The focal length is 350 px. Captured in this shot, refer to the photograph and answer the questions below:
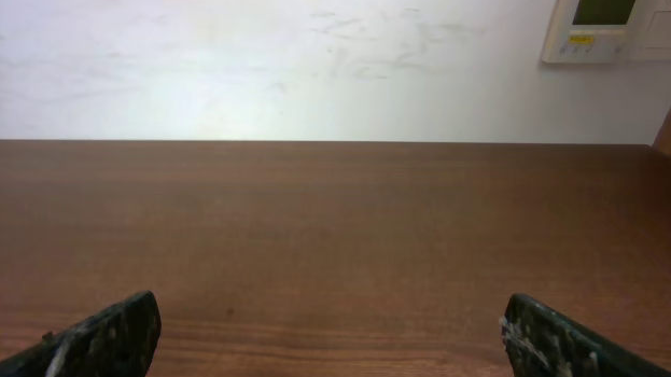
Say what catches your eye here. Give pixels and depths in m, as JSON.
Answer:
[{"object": "small wall panel", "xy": [609, 27], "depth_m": 0.517}]

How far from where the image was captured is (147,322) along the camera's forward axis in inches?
3.48

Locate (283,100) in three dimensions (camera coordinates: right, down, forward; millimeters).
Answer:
(-87, -147, 585)

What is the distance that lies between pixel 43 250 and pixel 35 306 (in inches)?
3.44

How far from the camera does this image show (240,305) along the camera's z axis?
30.7cm

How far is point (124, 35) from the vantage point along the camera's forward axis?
0.532 m

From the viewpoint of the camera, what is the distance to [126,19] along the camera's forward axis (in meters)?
0.522

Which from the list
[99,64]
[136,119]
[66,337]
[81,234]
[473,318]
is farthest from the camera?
[136,119]

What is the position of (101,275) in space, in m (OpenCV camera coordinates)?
(-0.228, 0.085, 0.336)

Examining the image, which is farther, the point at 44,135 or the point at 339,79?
the point at 44,135

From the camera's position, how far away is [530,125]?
60.6 centimetres

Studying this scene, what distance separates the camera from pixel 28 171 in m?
0.518

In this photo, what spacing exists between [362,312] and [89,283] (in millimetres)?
258

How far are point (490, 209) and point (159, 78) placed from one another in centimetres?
53.9

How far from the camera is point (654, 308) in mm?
308

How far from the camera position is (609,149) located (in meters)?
0.606

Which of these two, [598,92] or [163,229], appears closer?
[163,229]

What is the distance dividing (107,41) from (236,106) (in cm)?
21.5
